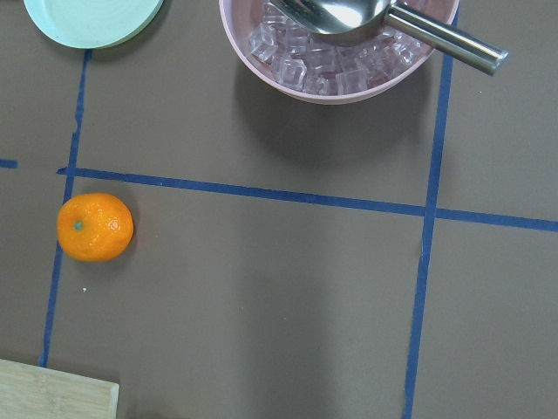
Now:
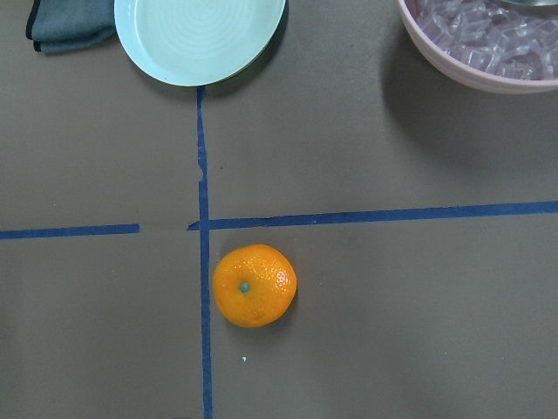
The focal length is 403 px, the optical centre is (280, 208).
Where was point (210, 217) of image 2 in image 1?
[77, 165]
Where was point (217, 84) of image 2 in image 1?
[102, 50]
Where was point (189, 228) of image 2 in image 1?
[58, 171]
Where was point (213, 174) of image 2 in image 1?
[85, 128]
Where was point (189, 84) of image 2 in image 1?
[77, 45]
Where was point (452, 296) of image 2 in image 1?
[255, 262]
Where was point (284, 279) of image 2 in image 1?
[114, 225]
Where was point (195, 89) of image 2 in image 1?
[83, 51]
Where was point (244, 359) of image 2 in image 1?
[84, 290]
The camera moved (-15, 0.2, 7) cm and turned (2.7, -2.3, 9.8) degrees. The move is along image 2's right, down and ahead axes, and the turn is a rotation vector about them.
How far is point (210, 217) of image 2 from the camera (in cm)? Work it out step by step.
In image 1: (77, 165)
Lens distortion: small
Without the rotation = (77, 165) rotated by (-2.7, 2.3, -9.8) degrees = (95, 218)
Shift in x = 95 - 210 = -115 px
Pixels from centre = 95 - 280 = -185 px
Depth = (focal length × move right - pixels from centre × move ahead) / shift = (403 × (-15) - (-185) × 7) / (-115) = (-6045 - (-1295)) / (-115) = -4750 / (-115) = 41.3 cm
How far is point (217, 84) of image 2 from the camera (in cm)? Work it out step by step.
In image 1: (102, 50)
Lens distortion: small
Without the rotation = (102, 50) rotated by (-2.7, 2.3, -9.8) degrees = (102, 104)
Shift in x = 102 - 217 = -115 px
Pixels from centre = 102 - 280 = -178 px
Depth = (focal length × move right - pixels from centre × move ahead) / shift = (403 × (-15) - (-178) × 7) / (-115) = (-6045 - (-1246)) / (-115) = -4799 / (-115) = 41.7 cm
